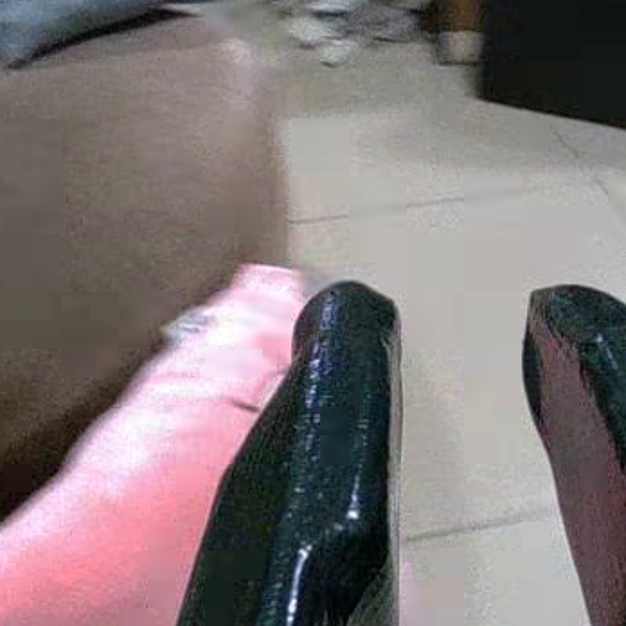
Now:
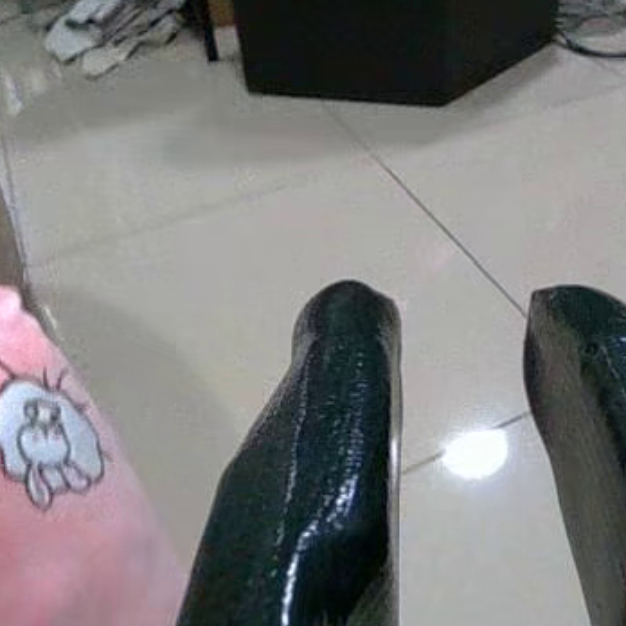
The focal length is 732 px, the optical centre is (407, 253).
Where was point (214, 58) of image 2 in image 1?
[444, 60]
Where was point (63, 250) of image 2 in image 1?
[296, 222]
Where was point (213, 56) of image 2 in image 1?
[442, 58]
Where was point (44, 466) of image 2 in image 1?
hidden
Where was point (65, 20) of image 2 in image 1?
[311, 10]
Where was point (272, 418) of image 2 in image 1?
on the gripper
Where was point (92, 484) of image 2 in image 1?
hidden
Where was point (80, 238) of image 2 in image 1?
[311, 213]
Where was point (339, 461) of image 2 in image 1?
on the gripper
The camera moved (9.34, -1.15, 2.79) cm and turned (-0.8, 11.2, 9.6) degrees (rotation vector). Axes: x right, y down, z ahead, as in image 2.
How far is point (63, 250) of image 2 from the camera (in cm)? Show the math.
In image 1: (296, 222)
Lens distortion: small
With the camera's turn undone = (296, 222) rotated by (0.8, -11.2, -9.6) degrees = (139, 242)
Parallax in x = 139 − 63 = 76 px
Pixels from centre = 139 − 407 = -268 px
Depth = (focal length × move right − pixels from centre × move ahead) ÷ parallax = (732 × 9.34 − (-268) × 2.79) ÷ 76 = (6836.88 − (-747.72)) ÷ 76 = 7584.6 ÷ 76 = 99.8 cm
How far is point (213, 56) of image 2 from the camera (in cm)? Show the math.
In image 1: (442, 58)
Lens distortion: small
With the camera's turn undone = (442, 58) rotated by (0.8, -11.2, -9.6) degrees = (264, 53)
Parallax in x = 264 − 213 = 51 px
Pixels from centre = 264 − 407 = -143 px
Depth = (focal length × move right − pixels from centre × move ahead) ÷ parallax = (732 × 9.34 − (-143) × 2.79) ÷ 51 = (6836.88 − (-398.97)) ÷ 51 = 7235.85 ÷ 51 = 141.9 cm
